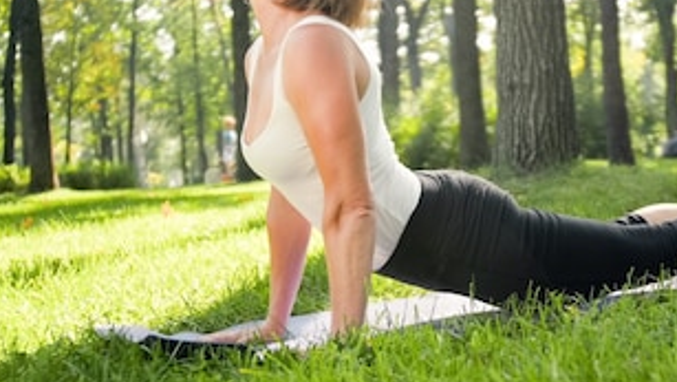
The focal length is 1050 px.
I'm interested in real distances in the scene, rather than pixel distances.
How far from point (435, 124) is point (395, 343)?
18.8m

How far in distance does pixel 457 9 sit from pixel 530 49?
5.51m

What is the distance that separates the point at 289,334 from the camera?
4369 mm

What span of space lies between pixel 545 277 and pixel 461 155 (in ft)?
42.9

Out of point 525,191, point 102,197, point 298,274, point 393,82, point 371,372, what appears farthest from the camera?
point 393,82

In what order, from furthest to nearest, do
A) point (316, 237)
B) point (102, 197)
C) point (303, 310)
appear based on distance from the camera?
point (102, 197)
point (316, 237)
point (303, 310)

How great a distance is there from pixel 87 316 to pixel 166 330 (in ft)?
1.24

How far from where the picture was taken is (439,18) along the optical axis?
141 feet

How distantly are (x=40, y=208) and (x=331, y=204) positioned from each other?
11091mm

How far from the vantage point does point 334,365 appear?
312cm

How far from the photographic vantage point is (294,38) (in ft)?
12.0

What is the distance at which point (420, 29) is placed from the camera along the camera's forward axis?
43.6 meters

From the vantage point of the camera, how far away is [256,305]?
17.2 feet

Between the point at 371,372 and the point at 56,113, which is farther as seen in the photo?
the point at 56,113

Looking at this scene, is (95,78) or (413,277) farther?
(95,78)

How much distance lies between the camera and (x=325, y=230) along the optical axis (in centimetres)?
369

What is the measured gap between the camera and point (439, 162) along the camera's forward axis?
21.2 metres

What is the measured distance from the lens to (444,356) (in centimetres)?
308

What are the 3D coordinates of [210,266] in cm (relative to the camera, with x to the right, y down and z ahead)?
(-79, 47, 677)

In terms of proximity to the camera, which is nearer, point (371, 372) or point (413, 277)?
point (371, 372)

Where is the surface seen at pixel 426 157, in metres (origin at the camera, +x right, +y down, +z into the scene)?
(1.81, -0.68, 21.54)

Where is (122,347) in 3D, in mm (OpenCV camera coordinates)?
(-736, 536, 3753)

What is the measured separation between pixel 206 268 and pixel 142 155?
65009 mm
